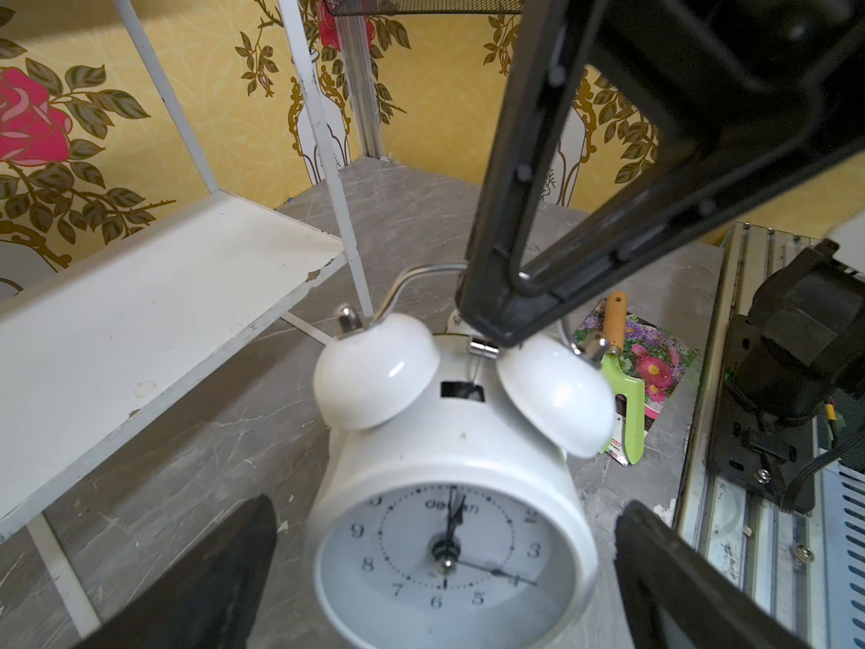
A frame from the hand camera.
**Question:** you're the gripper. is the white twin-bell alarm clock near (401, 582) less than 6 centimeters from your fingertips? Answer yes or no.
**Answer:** yes

